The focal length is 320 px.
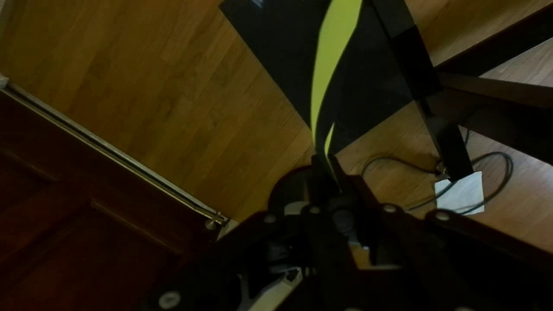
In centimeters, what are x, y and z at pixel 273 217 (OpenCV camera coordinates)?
(-0.2, 2.3, 12.1)

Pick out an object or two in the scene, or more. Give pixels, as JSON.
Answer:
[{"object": "striped tape", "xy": [331, 61]}]

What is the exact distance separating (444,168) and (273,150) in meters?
0.58

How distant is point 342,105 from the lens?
1.04 metres

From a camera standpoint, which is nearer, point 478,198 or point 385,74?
point 385,74

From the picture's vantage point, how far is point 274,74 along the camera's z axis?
3.351ft

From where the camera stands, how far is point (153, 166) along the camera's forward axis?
1.13 meters

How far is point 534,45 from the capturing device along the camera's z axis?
836mm

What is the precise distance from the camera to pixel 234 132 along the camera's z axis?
1077 mm

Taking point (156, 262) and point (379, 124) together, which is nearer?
point (156, 262)

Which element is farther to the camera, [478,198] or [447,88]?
[478,198]

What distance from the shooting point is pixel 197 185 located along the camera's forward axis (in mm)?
1149

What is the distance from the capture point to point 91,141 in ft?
3.59

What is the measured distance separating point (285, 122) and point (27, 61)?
2.807 ft

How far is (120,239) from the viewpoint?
2.838ft

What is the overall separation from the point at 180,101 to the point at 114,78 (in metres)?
0.22

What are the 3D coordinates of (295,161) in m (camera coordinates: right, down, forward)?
(0.056, 0.012, 1.104)

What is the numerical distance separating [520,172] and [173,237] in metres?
1.19
